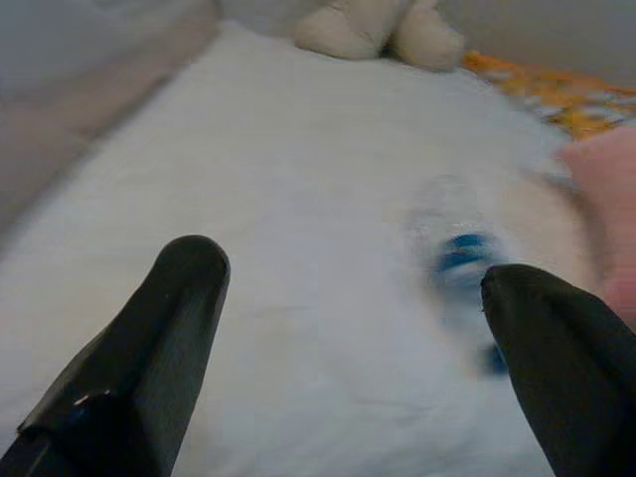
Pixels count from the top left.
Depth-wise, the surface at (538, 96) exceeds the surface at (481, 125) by 0.214m.
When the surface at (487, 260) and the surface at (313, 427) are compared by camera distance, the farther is the surface at (487, 260).
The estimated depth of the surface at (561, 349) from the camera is 0.072m.
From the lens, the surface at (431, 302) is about 0.356m away.
